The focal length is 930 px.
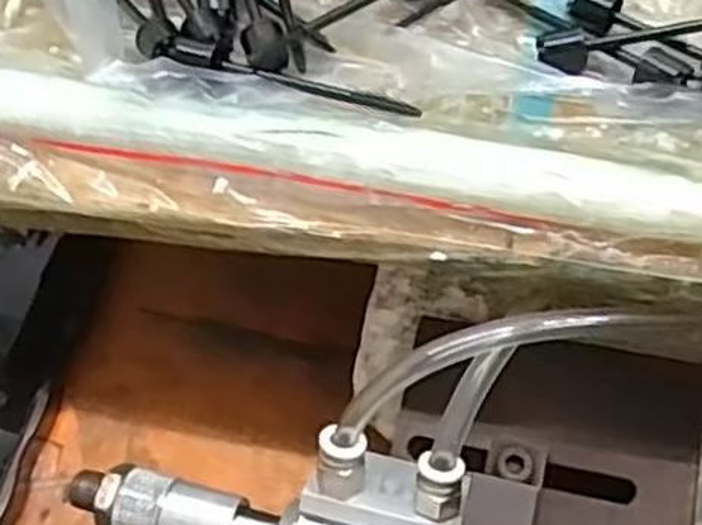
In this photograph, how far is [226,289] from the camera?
0.438 metres

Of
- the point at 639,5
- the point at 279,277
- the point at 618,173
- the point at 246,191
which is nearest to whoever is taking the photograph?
the point at 618,173

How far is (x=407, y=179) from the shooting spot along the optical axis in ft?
0.936

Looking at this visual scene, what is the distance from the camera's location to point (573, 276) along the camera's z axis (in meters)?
0.276

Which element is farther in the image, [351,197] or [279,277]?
[279,277]

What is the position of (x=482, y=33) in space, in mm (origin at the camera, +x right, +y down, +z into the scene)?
(46, -81, 325)

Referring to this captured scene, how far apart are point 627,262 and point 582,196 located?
0.077 feet

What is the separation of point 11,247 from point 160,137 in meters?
0.336

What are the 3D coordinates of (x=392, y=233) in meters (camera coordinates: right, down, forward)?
(0.013, -0.009, 0.289)

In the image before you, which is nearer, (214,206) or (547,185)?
(547,185)

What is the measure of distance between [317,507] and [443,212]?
9.9 centimetres

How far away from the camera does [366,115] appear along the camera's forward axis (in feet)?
0.986

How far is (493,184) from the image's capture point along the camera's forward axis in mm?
276

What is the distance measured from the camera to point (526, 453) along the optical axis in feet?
1.032

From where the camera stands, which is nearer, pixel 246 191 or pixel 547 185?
pixel 547 185

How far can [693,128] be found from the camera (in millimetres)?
295

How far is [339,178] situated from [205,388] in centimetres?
16.9

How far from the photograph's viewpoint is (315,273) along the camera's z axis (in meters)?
0.425

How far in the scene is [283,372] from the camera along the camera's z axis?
16.60 inches

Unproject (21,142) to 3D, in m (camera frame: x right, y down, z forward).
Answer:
(-0.113, -0.041, 0.324)

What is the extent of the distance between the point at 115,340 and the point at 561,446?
21.5cm

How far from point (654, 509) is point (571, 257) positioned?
0.107m

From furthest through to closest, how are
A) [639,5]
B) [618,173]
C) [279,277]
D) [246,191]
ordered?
1. [279,277]
2. [639,5]
3. [246,191]
4. [618,173]
